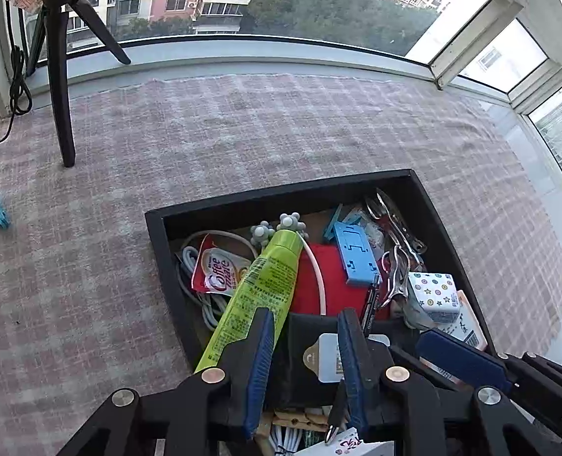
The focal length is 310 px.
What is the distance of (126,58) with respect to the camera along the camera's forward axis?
1.023ft

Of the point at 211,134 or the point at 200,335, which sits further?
the point at 211,134

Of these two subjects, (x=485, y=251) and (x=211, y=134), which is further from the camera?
(x=485, y=251)

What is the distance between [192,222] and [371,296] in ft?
0.546

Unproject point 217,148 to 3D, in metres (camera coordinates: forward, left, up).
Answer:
(0.334, 0.073, 0.090)

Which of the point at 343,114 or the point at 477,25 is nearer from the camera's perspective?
the point at 343,114

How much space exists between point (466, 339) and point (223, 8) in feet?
1.755

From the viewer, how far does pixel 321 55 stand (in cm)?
47.6

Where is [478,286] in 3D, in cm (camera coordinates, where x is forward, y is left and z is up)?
(39.4, -30.5, -9.1)

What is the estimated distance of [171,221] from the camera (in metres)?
0.240

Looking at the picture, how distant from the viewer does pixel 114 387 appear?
200 mm

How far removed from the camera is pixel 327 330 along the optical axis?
8.91 inches

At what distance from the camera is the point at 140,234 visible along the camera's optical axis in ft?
0.868

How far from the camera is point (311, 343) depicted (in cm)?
21.9

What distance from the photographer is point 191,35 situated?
0.368 meters

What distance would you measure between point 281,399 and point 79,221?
239 millimetres

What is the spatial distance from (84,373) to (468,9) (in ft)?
2.926
